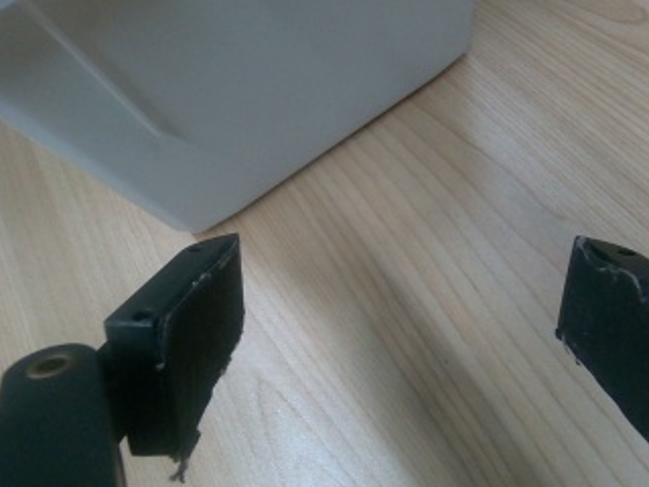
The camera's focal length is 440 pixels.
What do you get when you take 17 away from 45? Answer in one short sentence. Taking 17 away from 45 leaves 28.
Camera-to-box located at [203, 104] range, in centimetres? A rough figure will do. About 14 centimeters
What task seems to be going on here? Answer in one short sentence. The open gripper may be about to handle something near the container, but the exact task isn't clear.
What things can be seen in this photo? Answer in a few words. Black gripper fingers, a grey plastic container, a wood-grain surface
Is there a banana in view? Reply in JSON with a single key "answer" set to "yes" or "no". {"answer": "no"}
